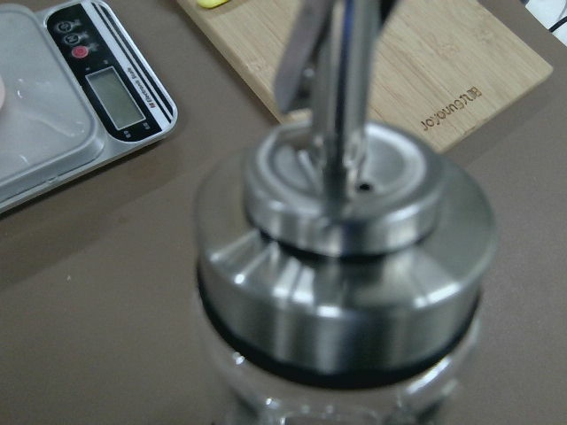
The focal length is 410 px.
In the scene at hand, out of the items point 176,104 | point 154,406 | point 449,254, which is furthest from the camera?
point 176,104

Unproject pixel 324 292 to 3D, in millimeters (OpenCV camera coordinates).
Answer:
(14, 28, 140)

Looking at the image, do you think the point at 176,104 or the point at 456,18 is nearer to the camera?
the point at 176,104

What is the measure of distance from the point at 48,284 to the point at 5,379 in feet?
0.189

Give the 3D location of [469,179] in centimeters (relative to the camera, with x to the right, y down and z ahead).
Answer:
(14.9, -2.6, 32.9)

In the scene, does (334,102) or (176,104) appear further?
(176,104)

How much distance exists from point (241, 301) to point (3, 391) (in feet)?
0.611

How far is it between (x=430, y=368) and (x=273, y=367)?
6.6 centimetres

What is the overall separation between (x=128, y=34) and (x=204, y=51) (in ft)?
0.199

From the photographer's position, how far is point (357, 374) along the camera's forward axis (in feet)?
0.490

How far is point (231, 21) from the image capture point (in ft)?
1.131

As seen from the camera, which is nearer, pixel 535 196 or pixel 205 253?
pixel 205 253

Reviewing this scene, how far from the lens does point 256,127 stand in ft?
1.067

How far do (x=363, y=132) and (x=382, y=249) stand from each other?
4.3 cm

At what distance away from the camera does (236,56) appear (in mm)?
332

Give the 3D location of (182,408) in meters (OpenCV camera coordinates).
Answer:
(-0.060, 0.117, 0.243)

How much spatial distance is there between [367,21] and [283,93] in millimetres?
41

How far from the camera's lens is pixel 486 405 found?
0.265 m

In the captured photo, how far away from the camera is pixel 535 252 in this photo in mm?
313

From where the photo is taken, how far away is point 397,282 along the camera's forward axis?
150mm

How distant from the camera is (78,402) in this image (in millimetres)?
237

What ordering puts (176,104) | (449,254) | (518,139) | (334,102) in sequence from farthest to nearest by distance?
1. (518,139)
2. (176,104)
3. (449,254)
4. (334,102)

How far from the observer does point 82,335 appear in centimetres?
25.2
